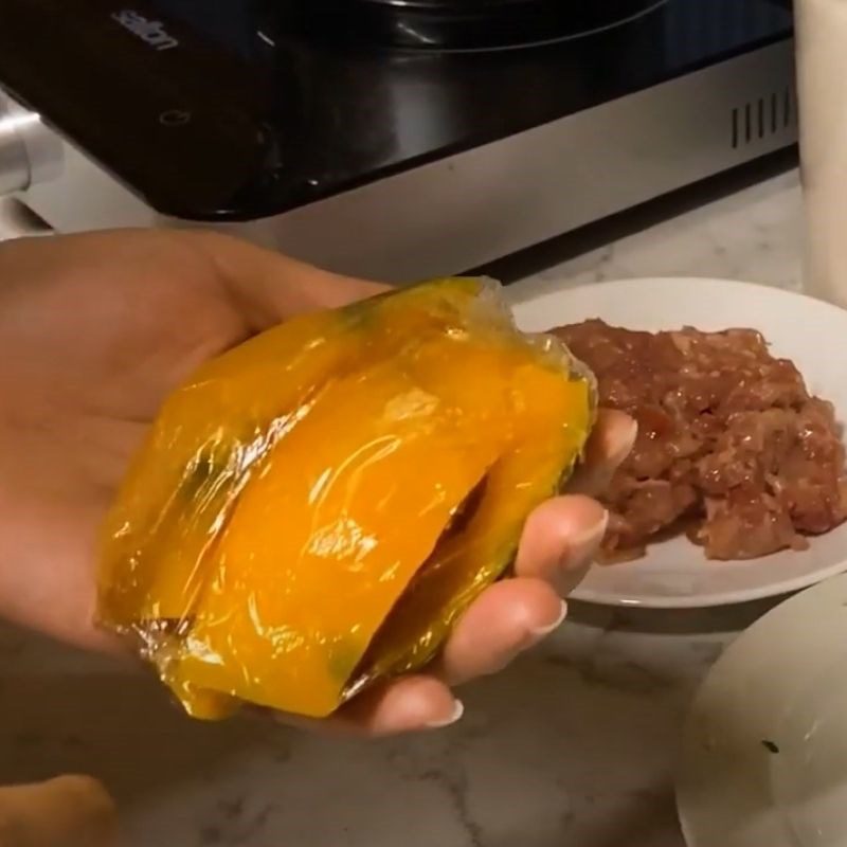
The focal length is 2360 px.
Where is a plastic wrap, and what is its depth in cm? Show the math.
Pixel: (336, 494)
Endpoints: (141, 647), (552, 338)
Size in the image = sqrt((552 - 141)^2 + (647 - 338)^2) = 514 px
Actual size ≈ 10.5 cm
Depth = focal length * actual size / size in the image = 2360 * 10.5 / 514 = 48.2 cm
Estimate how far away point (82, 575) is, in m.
0.496
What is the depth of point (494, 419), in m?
0.487
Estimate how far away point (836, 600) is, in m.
0.575
